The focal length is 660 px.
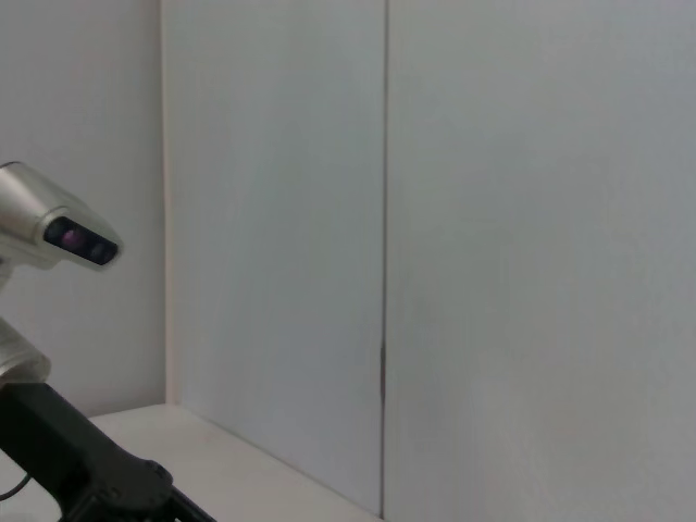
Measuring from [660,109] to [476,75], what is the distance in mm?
123

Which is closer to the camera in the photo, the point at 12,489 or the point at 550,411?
the point at 550,411

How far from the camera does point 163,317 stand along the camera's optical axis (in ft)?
2.756

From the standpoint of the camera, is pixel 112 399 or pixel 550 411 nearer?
pixel 550 411

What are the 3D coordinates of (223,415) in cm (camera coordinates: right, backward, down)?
(-14.8, -74.2, 17.2)

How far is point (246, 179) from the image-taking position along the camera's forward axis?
26.43 inches

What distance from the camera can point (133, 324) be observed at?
0.821 meters

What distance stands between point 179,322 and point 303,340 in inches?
10.45

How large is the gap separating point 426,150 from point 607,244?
150mm

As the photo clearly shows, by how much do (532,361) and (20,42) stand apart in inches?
24.74

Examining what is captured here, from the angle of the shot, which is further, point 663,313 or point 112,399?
point 112,399

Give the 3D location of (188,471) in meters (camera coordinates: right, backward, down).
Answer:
(-0.161, -0.641, 0.202)

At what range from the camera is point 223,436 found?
0.726 meters

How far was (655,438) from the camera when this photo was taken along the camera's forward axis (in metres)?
0.353

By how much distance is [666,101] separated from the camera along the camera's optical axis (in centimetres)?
34.0

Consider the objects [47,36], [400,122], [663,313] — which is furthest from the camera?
[47,36]

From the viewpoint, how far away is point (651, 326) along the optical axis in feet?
1.151

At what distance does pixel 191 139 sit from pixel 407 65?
362 millimetres

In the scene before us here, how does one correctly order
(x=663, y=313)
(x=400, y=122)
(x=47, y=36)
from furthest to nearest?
(x=47, y=36) → (x=400, y=122) → (x=663, y=313)

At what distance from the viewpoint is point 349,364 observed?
55.5cm

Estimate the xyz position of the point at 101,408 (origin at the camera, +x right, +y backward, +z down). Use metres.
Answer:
(-0.307, -0.805, 0.177)

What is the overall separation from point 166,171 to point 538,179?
1.798 ft

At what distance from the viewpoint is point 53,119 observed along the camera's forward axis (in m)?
0.740
